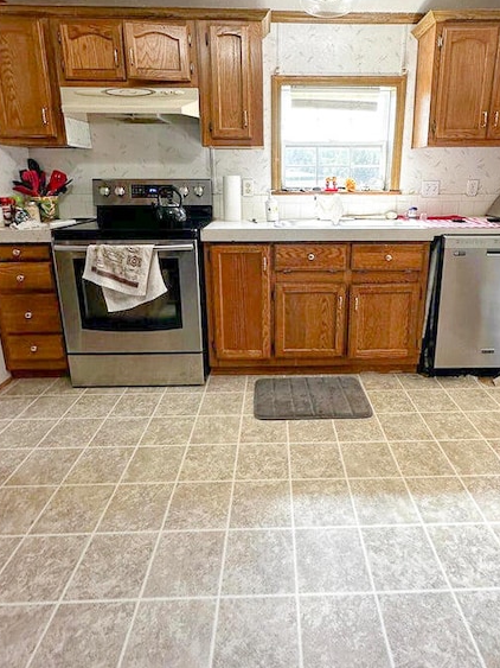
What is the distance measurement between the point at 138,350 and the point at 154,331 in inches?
6.4

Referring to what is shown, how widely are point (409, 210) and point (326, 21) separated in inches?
56.5

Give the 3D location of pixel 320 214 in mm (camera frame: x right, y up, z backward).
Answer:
(517, 879, -2887)

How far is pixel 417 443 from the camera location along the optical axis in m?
2.09

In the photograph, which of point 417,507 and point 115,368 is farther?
point 115,368

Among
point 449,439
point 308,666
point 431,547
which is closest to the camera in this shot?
point 308,666

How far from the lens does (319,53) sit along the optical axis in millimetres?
2673

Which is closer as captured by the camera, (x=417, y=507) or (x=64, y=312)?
(x=417, y=507)

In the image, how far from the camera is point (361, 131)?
2872mm

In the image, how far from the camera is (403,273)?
2504 millimetres

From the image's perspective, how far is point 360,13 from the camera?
2.52 meters

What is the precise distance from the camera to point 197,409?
2.49m

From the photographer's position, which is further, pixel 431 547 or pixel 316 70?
pixel 316 70

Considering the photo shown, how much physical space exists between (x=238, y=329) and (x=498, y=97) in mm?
2213

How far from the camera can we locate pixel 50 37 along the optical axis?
2.42 metres

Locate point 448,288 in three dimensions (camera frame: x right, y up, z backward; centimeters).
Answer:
(123, 29, -245)

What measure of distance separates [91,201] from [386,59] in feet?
7.72

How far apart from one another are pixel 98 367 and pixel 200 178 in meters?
1.45

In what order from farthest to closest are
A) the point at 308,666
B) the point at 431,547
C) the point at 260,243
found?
the point at 260,243, the point at 431,547, the point at 308,666

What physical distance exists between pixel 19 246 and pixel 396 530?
8.15ft

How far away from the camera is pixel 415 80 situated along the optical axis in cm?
265

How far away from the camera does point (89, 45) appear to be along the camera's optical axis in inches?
95.0

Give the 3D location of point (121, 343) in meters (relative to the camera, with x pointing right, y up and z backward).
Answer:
(-0.77, -0.03, -2.66)
